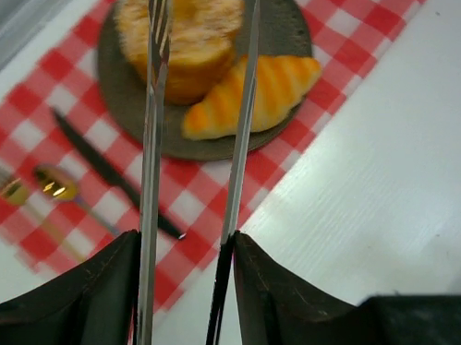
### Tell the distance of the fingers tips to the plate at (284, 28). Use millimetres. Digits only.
347

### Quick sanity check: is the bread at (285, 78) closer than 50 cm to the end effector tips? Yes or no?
Yes

